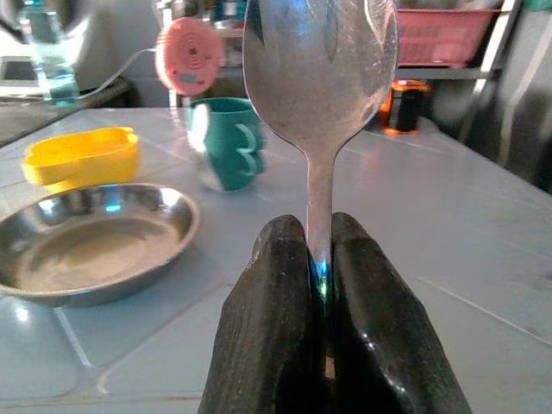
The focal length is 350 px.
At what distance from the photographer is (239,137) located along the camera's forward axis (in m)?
0.361

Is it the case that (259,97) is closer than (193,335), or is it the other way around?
(259,97)

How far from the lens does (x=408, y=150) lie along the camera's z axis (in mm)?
558

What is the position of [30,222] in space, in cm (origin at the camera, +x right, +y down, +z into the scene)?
(-20.8, 1.9, 29.6)

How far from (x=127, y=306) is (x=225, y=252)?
0.291 ft

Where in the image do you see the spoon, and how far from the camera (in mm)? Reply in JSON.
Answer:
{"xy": [319, 60], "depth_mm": 108}

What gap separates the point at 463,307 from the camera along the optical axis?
0.811 ft

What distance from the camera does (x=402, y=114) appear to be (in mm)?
618

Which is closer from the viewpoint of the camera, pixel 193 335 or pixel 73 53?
pixel 193 335

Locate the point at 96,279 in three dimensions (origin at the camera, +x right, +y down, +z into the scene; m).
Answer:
(-0.135, 0.059, 0.262)

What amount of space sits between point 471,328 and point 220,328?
0.228 m

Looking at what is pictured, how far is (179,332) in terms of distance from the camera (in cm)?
22.2

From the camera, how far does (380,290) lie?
6.4 cm

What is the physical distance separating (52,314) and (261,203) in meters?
0.215

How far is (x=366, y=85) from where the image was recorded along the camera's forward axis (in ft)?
0.350

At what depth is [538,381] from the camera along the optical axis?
0.195 meters

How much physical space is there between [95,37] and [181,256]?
872 mm

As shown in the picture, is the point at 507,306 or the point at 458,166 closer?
the point at 507,306
